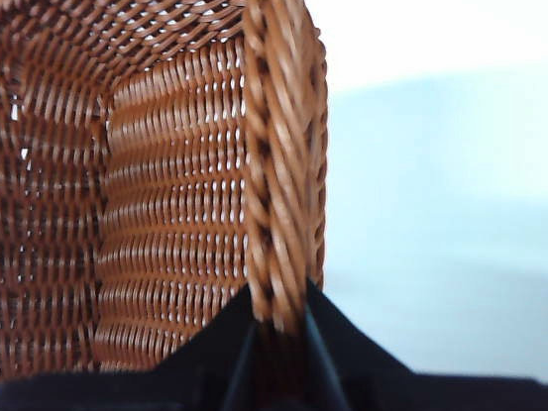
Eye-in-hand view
point (82, 33) z distance from camera (cm): 22.7
sensor-to-point (315, 387) distance (cm): 9.9
point (508, 148) depth (from camera) (cm): 30.2
point (436, 53) camera range (cm): 35.7
depth reading for point (256, 288) (cm): 10.8
sensor-to-point (6, 370) distance (cm): 22.1
real distance point (180, 357) to point (82, 33) (cm): 19.9
